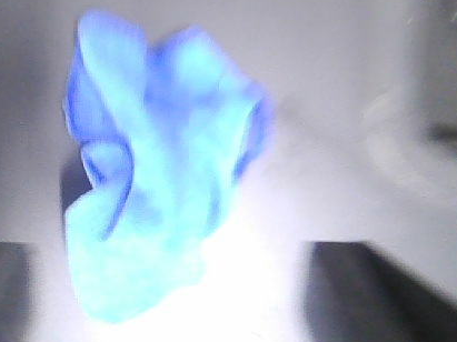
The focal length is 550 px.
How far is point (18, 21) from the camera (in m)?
0.286
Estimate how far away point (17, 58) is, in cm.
28.5
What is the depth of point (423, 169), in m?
0.310
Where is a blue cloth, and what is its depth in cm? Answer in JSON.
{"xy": [169, 124], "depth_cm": 28.6}
